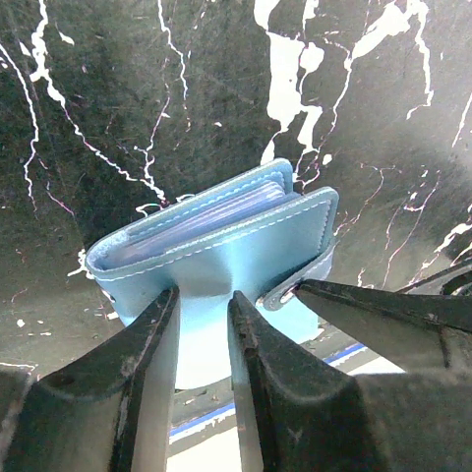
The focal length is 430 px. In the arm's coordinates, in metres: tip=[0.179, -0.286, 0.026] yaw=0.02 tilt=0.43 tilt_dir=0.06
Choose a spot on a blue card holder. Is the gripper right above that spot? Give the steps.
Blue card holder: at (241, 238)
Going straight down, the gripper lands at: (199, 290)
Gap right in the picture ~ 0.013 m
Gap up in the picture ~ 0.027 m
Picture right, in the arm's axes = (cos(yaw), sin(yaw)) = (cos(0.02), sin(0.02)) = (1.000, 0.020)
Picture up, in the arm's axes = (-sin(yaw), cos(yaw)) = (-0.020, 1.000)
Move = gap right * picture right + gap up * picture up = 0.013 * (1.000, 0.020) + 0.027 * (-0.020, 1.000) = (0.012, 0.027) m
Target = tip + move = (0.179, -0.286) + (0.012, 0.027) = (0.191, -0.259) m
Distance to move = sqrt(0.012**2 + 0.027**2) = 0.030 m
Lined up (within 0.02 m)? 0.030 >= 0.02, so no
